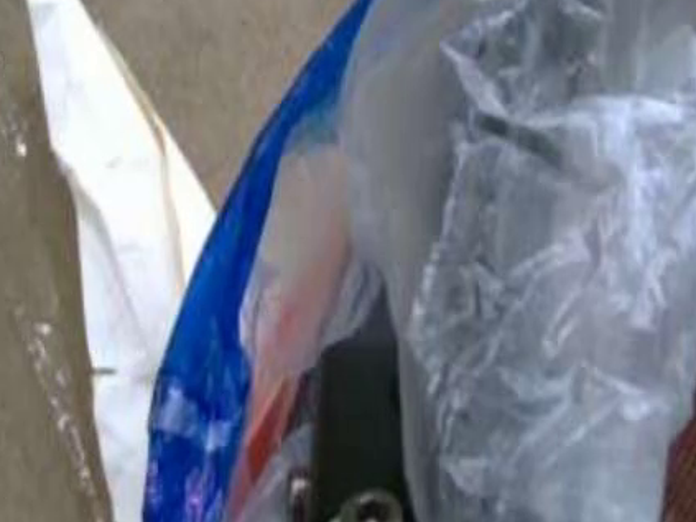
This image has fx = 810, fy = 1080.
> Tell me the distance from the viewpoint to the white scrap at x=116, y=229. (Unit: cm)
Maybe 42 centimeters.
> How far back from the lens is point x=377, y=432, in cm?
Roughly 11 centimeters from the viewpoint.
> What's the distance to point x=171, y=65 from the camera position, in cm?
About 52 centimeters.
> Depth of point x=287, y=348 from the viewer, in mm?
It's about 143 millimeters away.
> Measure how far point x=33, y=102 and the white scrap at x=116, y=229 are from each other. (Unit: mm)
roughly 99 millimeters
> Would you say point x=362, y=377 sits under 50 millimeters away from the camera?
no
